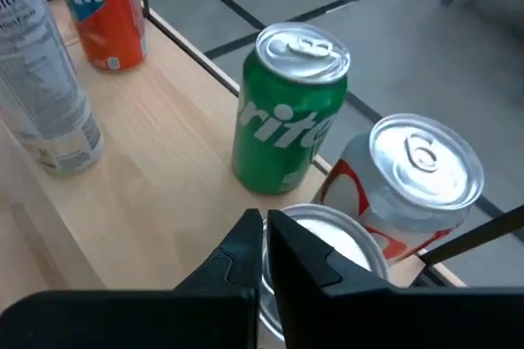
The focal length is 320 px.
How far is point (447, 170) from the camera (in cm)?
14.3
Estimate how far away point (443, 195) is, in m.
0.137
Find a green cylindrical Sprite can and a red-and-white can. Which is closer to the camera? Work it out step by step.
Green cylindrical Sprite can: pixel (289, 114), depth ≈ 17.9 cm
Red-and-white can: pixel (410, 183), depth ≈ 13.8 cm
Depths: 13.8 < 17.9
Answer: red-and-white can
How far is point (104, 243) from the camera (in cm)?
23.4
